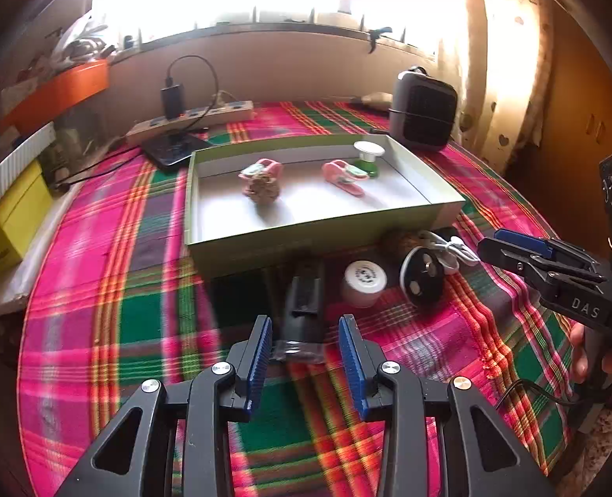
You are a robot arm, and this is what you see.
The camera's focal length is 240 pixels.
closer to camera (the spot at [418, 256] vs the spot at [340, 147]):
The spot at [418, 256]
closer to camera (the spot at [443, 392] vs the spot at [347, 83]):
The spot at [443, 392]
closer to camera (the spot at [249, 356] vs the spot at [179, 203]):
The spot at [249, 356]
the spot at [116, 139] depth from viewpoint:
39.5 centimeters
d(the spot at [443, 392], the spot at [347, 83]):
69.5 centimeters
